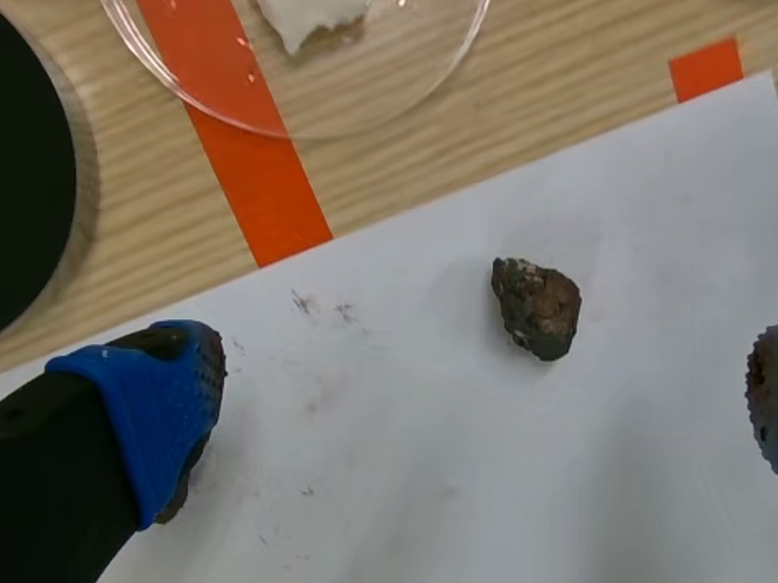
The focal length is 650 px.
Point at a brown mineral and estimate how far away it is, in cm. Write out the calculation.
Location: (538, 308)
Edges: (525, 349), (540, 265)
Size in pixels = √((540 − 525)² + (349 − 265)²) = 85 px
True size ≈ 2.1 cm
Distance from the camera = focal length × true size ÷ size in pixels = 650 × 2.1 ÷ 85 = 16.1 cm
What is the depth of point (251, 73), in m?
0.151
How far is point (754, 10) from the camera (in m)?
0.162
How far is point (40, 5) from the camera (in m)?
0.144
